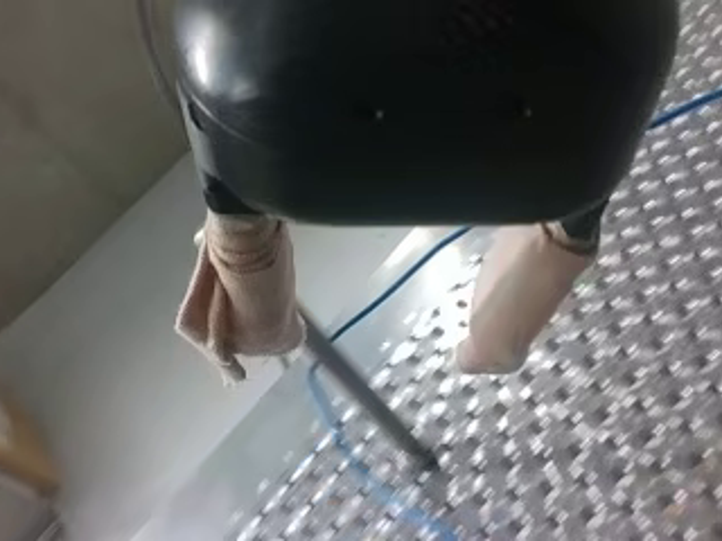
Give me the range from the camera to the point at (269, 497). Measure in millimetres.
~338 mm
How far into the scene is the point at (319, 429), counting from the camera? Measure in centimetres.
~35.2 cm
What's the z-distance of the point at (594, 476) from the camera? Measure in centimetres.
~26.5 cm
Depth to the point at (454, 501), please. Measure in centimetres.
~28.7 cm
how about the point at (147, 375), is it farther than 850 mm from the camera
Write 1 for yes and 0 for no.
1
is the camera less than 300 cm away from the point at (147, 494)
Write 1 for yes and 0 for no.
1
